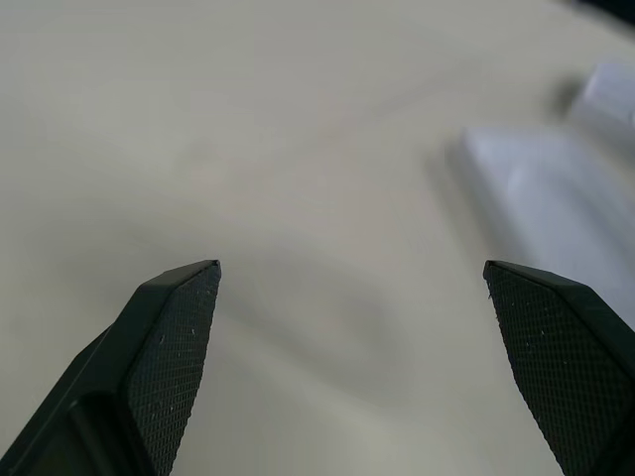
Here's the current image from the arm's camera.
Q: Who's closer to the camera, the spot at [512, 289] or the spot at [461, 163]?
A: The spot at [512, 289]
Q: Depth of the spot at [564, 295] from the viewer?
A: About 73 mm
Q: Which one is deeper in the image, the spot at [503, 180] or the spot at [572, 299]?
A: The spot at [503, 180]
